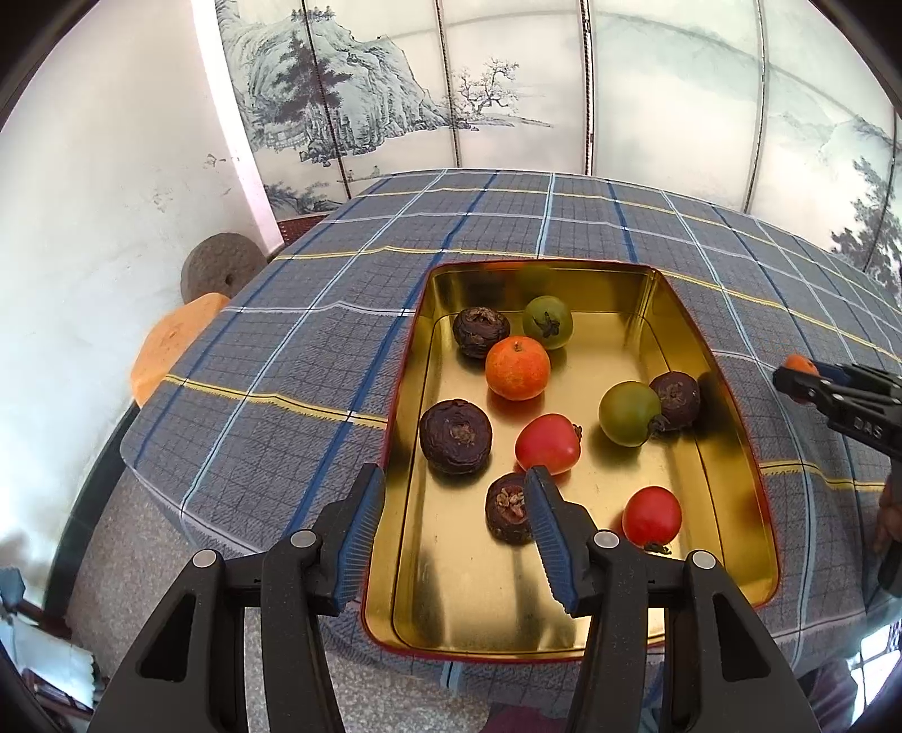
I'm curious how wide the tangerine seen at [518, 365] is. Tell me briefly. Edge to edge, the tangerine seen at [518, 365] spans 39 millimeters.
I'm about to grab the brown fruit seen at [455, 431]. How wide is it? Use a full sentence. A gripper closing on the brown fruit seen at [455, 431] needs an opening of about 38 millimeters.
